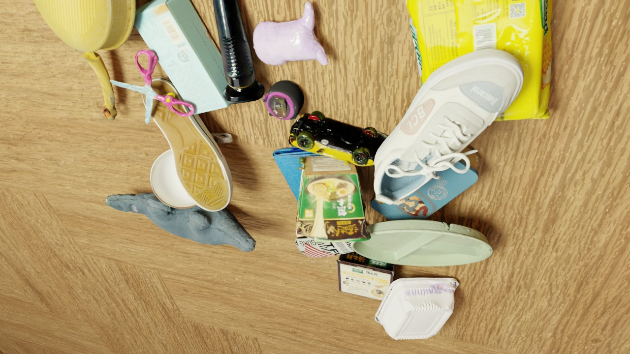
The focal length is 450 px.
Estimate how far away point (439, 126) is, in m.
0.490
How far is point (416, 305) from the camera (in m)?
0.870
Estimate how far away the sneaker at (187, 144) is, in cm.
77.6
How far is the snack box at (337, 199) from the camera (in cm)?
69.8
